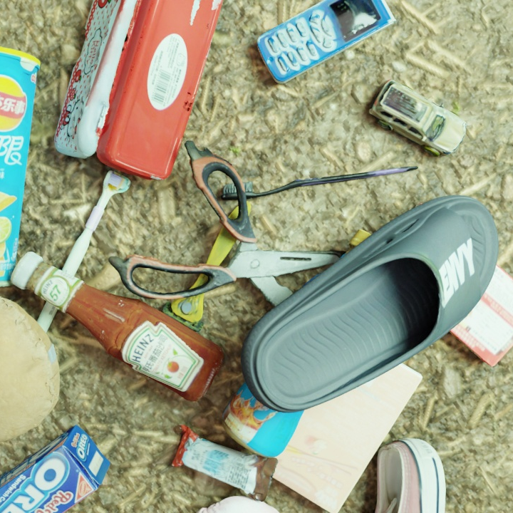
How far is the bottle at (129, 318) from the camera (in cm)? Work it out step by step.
Edges: (17, 263), (212, 378)
Physical size across the line of sight ≈ 21.0 cm
Size in the image = √((212 − 17)² + (378 − 263)²) = 226 px
Focal length ≈ 650 px
Distance from the camera = focal length × physical size ÷ size in the image = 650 × 21.0 ÷ 226 = 60.4 cm
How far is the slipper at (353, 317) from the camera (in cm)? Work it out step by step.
Edges: (256, 397), (494, 221)
Physical size across the line of sight ≈ 24.1 cm
Size in the image = √((494 − 256)² + (397 − 221)²) = 296 px
Distance from the camera = focal length × physical size ÷ size in the image = 650 × 24.1 ÷ 296 = 52.9 cm
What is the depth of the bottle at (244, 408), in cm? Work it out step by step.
Edges: (370, 232), (233, 439)
Physical size across the line of sight ≈ 22.5 cm
Size in the image = √((370 − 233)² + (439 − 232)²) = 248 px
Distance from the camera = focal length × physical size ÷ size in the image = 650 × 22.5 ÷ 248 = 59.0 cm
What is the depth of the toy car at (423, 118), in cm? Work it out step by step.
Edges: (377, 94), (460, 143)
Physical size across the line of sight ≈ 8.9 cm
Size in the image = √((460 − 377)² + (143 − 94)²) = 96 px
Distance from the camera = focal length × physical size ÷ size in the image = 650 × 8.9 ÷ 96 = 60.3 cm
